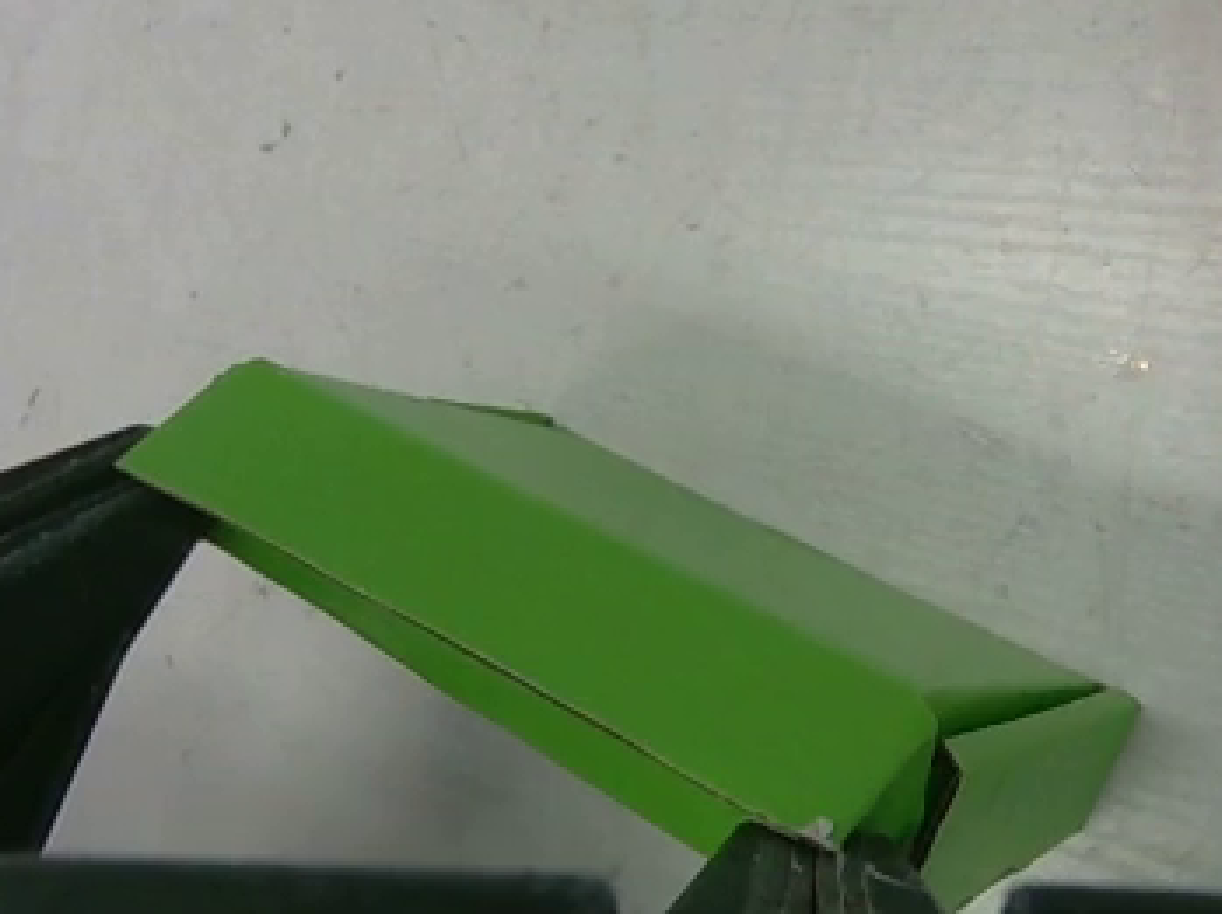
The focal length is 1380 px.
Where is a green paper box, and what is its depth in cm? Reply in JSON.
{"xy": [674, 649], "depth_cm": 16.1}
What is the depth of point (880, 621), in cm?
19.9
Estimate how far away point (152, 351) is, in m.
0.324
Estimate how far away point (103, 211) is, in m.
0.339
